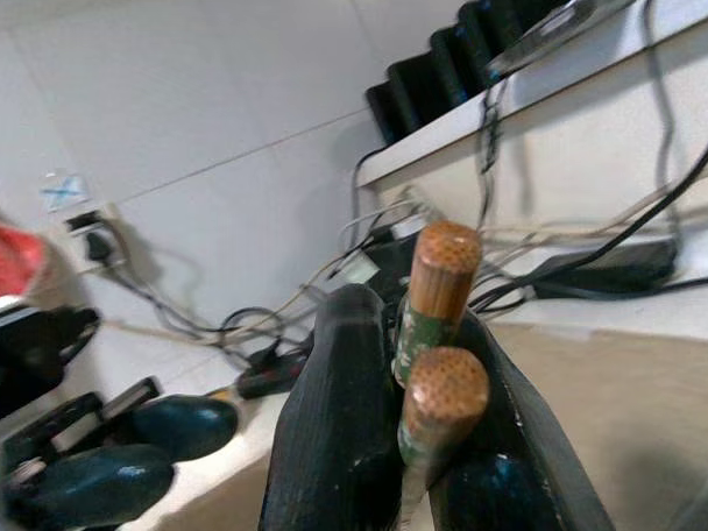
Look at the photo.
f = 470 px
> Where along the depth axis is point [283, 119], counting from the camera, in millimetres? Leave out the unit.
808
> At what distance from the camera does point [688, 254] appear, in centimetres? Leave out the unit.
41.3
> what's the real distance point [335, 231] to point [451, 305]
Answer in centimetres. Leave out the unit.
77.6
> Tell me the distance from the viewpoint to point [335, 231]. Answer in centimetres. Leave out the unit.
83.3
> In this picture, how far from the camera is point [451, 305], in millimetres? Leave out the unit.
62
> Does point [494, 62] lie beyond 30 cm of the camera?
yes
